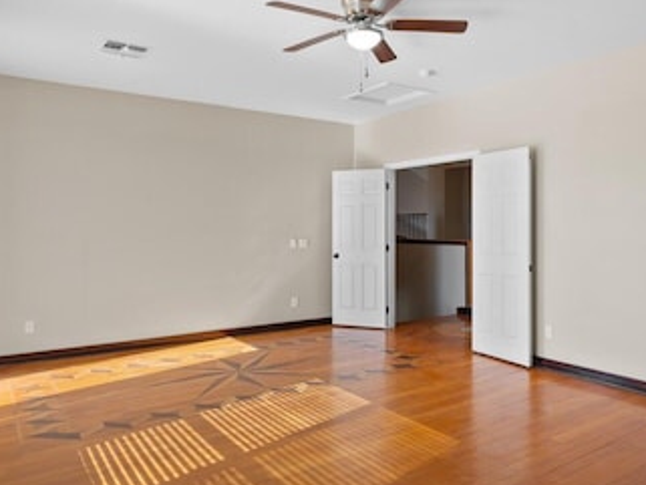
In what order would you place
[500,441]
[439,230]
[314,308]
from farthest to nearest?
[439,230] → [314,308] → [500,441]

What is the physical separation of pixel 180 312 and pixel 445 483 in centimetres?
429

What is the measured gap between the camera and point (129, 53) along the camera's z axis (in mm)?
4779

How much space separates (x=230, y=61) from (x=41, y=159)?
2283mm

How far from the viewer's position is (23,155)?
18.7ft

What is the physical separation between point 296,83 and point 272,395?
304cm

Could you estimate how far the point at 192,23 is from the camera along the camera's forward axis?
4.03 m

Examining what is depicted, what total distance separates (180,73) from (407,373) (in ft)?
11.7

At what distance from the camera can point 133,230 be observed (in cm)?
621

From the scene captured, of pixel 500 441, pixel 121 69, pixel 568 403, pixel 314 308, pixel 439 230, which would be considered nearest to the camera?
pixel 500 441

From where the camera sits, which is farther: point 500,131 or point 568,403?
point 500,131

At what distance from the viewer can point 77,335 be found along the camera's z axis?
5958 millimetres

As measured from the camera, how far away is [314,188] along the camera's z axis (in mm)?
7412

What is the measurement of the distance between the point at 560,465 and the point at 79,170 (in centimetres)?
522

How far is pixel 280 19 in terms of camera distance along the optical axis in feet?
12.7

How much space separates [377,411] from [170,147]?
3.93 metres

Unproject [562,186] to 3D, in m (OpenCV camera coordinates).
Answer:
(2.21, -0.52, 4.80)

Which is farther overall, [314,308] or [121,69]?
[314,308]

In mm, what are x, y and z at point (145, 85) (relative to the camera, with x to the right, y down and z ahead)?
(-1812, -1650, 5870)

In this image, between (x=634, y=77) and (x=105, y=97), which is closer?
(x=634, y=77)

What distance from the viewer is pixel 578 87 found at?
182 inches

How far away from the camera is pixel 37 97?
5736 millimetres

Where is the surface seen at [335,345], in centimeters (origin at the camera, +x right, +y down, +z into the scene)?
(17, 114, 623)
